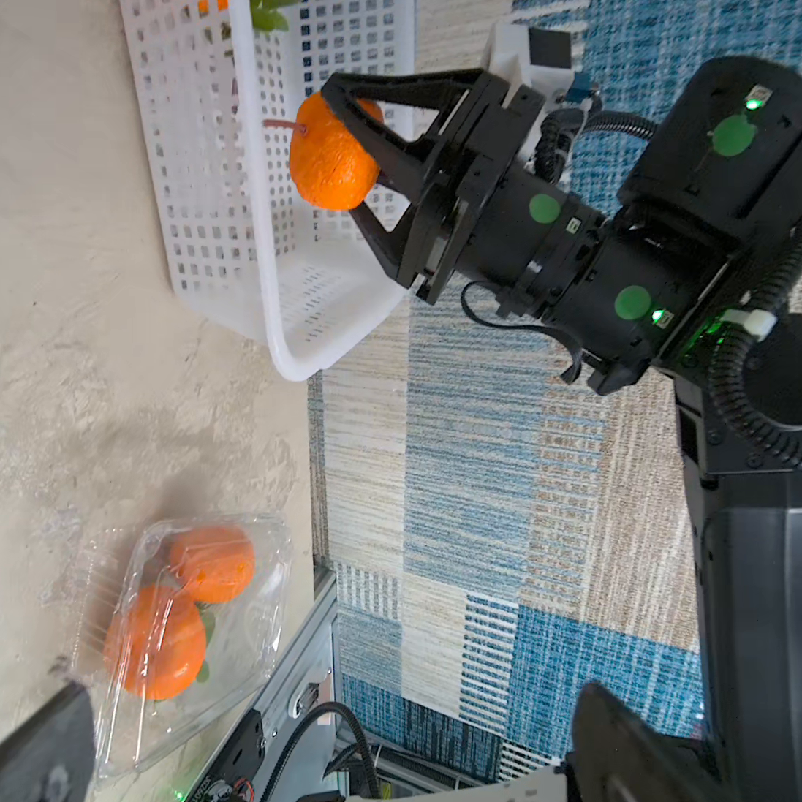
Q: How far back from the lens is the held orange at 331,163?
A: Approx. 280 millimeters
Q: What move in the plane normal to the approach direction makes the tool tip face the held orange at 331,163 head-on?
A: 3 millimeters left, then 87 millimeters up
